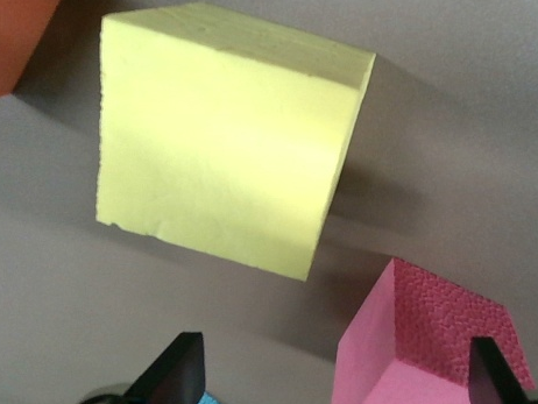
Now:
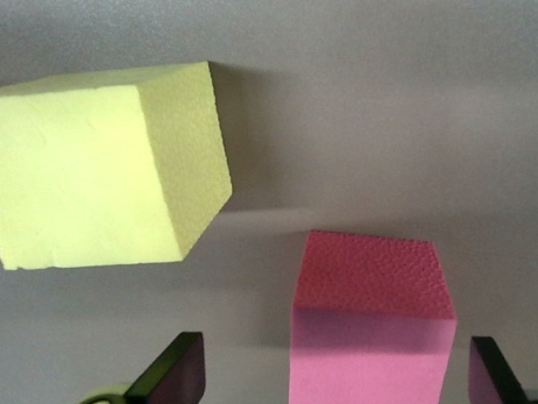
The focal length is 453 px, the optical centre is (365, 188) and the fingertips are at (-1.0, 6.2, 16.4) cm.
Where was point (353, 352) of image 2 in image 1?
out of view
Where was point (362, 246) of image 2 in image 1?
[446, 294]
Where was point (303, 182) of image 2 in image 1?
[408, 207]
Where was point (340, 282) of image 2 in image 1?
[435, 339]
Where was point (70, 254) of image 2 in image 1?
[181, 232]
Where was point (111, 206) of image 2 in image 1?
[256, 202]
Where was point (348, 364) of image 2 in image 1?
out of view
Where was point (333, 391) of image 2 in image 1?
out of view
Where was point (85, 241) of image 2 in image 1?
[206, 225]
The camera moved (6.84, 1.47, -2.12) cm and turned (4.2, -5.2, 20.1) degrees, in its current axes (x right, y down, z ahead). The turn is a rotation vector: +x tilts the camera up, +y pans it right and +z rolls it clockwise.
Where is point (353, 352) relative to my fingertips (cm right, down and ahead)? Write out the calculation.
Same point in image 1: out of view, so can't triangulate
Estimated depth ≈ 16.8 cm
Right of the camera = (x - centre x) * depth / focal length = (353 - 365) * 16.8 / 453 = -0.4 cm
Down from the camera = (y - centre y) * depth / focal length = (352 - 188) * 16.8 / 453 = 6.1 cm
From the fingertips = (right, down, depth) - fingertips = (-0.4, 6.1, 16.8) - (-1.0, 6.2, 16.4) = (0.6, -0.1, 0.4) cm
Between the fingers? yes
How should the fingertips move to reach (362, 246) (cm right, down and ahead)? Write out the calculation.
Same point in image 1: (446, 294)
Lens distortion: small
Without the rotation = (446, 294) rotated by (-4.2, 5.2, -20.1) degrees = (529, 289)
Parallax in x = 529 - 362 = 167 px
Pixels from centre = 529 - 365 = 164 px
Depth = (focal length * move right - pixels from centre * move ahead) / parallax = (453 * 6.84 - 164 * (-2.12)) / 167 = (3098.52 - (-347.68)) / 167 = 3446.2 / 167 = 20.6 cm
Right of the camera = (x - centre x) * depth / focal length = (362 - 365) * 20.6 / 453 = -0.1 cm
Down from the camera = (y - centre y) * depth / focal length = (246 - 188) * 20.6 / 453 = 2.6 cm
From the fingertips = (right, down, depth) - fingertips = (-0.1, 2.6, 20.6) - (-1.0, 6.2, 16.4) = (0.9, -3.6, 4.2) cm
Between the fingers? no
